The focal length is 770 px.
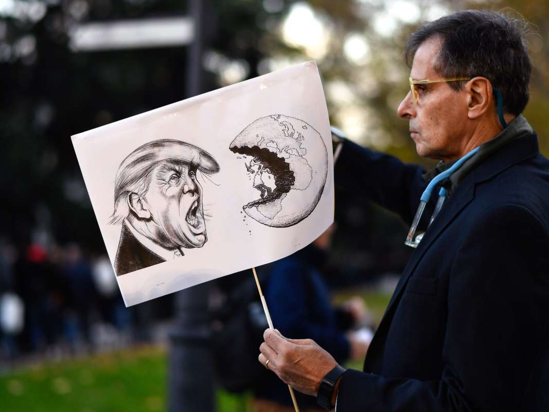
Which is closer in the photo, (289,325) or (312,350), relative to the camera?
(312,350)

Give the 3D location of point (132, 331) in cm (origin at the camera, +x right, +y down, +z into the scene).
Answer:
(-269, 237, 1456)

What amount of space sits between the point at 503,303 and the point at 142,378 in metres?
7.83

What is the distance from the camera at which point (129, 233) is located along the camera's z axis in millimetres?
2245

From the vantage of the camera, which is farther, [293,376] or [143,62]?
[143,62]

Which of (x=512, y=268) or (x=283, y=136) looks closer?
(x=512, y=268)

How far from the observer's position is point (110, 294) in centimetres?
1453

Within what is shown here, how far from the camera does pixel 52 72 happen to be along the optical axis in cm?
1700

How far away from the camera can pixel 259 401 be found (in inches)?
173

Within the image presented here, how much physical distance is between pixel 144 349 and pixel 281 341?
35.7 feet

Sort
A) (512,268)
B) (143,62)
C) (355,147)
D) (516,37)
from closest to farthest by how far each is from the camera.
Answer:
(512,268), (516,37), (355,147), (143,62)

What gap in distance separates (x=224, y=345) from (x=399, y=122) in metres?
7.83

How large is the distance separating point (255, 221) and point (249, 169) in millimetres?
159

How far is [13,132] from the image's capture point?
1596 centimetres

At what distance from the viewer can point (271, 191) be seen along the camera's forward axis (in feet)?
7.50

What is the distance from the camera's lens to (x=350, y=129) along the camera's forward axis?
16100mm

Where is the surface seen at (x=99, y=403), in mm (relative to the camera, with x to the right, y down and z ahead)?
(-1738, 1955, 7619)

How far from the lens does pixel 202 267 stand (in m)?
2.26

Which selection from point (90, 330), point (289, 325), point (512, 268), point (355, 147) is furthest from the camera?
point (90, 330)

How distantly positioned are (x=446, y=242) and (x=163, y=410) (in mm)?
6018

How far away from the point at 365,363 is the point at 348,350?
1949 mm

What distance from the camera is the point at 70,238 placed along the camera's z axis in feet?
60.8

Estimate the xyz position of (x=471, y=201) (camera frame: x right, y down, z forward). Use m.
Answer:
(0.50, -0.01, 1.98)
